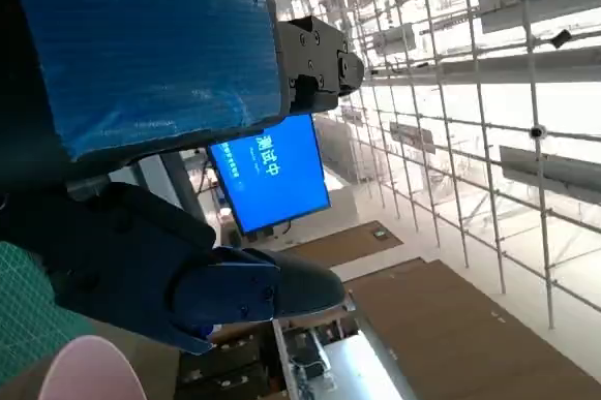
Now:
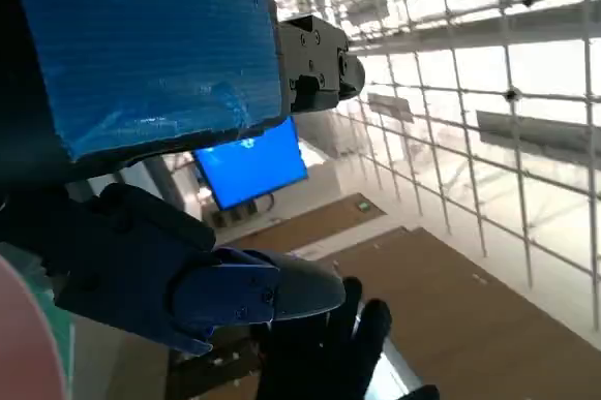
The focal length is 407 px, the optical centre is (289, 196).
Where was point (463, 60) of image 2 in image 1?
[489, 95]
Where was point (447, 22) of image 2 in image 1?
[473, 57]
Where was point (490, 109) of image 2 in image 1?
[514, 144]
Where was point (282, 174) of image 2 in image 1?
[305, 202]
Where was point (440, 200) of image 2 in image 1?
[459, 232]
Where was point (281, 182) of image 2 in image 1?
[303, 210]
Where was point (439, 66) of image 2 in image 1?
[463, 100]
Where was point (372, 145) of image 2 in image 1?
[392, 173]
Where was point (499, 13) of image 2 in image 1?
[526, 51]
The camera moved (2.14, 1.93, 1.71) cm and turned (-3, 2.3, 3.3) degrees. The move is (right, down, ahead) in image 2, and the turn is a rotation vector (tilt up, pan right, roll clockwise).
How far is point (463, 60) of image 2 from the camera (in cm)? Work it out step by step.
In image 1: (489, 95)
Lens distortion: small
Without the rotation = (489, 95) rotated by (3, -2.3, -3.3) degrees = (465, 63)
Shift in y = 63 - 60 = 3 px, too small to triangulate
Estimated depth ≈ 306.2 cm
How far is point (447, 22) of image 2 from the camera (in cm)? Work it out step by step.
In image 1: (473, 57)
Lens distortion: small
Without the rotation = (473, 57) rotated by (3, -2.3, -3.3) degrees = (448, 25)
Shift in y = 25 - 22 = 3 px, too small to triangulate
Estimated depth ≈ 304.5 cm
